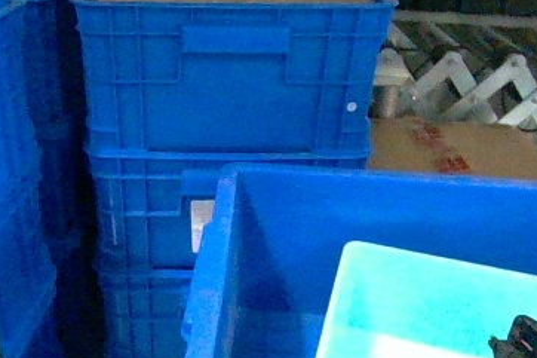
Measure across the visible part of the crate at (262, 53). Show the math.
Real span ~ 29.6 cm
Endpoints: (83, 53), (377, 53)
Span in pixels = 377 - 83 = 294 px
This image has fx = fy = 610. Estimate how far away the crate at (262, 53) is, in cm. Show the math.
Distance = focal length * real span / span in pixels = 610 * 29.6 / 294 = 61.4 cm
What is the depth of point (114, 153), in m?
0.639
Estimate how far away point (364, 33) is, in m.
0.604
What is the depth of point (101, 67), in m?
0.601
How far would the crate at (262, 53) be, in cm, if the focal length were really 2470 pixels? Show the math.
Distance = focal length * real span / span in pixels = 2470 * 29.6 / 294 = 248.7 cm
